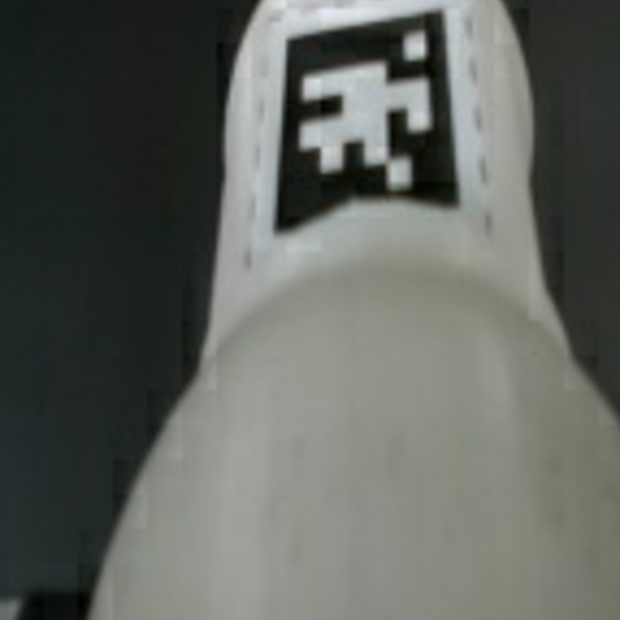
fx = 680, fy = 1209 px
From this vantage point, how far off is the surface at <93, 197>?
0.20 meters

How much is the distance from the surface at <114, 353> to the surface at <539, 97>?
0.14 meters

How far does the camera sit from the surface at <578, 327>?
0.21 meters

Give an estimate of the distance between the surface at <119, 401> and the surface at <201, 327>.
0.03 meters

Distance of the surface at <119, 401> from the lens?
0.20 meters

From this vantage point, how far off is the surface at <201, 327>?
0.20 meters

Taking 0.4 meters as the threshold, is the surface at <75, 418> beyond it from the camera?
no

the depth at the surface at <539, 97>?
0.21 meters

